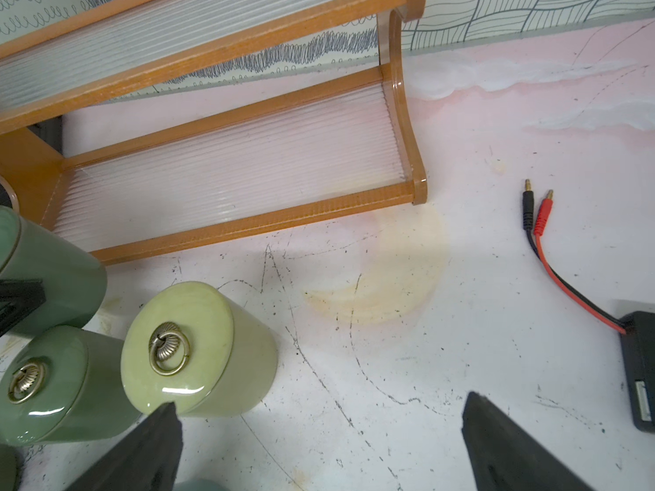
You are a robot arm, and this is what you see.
Prompt: Still short of the sage green canister at column 61, row 399 after the jaws advance 100 mm straight ahead? Write 1 for yes and 0 for no.
Response: 0

Prompt: How much do the fingers need to go left or right to get in line with the sage green canister at column 61, row 399 in millimeters?
Response: 177 mm left

